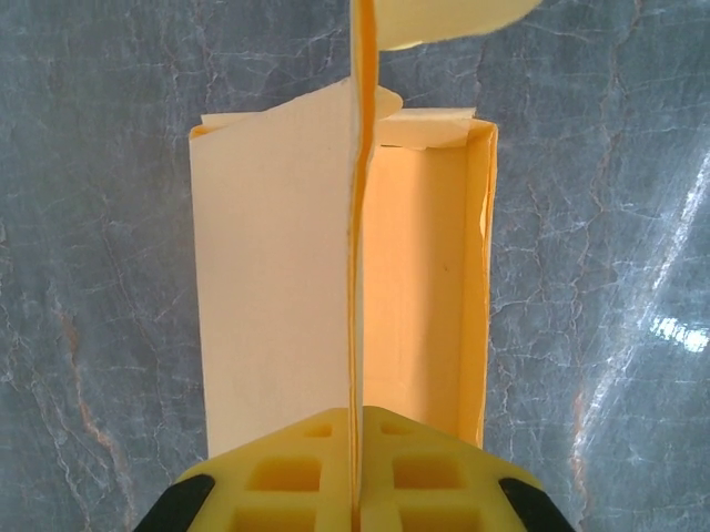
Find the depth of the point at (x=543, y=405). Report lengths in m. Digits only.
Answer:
0.202
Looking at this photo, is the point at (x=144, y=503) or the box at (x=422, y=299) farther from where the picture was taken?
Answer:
point at (x=144, y=503)
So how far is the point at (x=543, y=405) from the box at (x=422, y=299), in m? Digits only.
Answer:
0.077
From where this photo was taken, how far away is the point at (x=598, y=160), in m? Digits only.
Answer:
0.178
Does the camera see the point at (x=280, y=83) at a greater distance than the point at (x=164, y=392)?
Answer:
No
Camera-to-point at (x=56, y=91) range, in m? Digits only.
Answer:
0.215
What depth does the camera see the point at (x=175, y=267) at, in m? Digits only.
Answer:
0.222
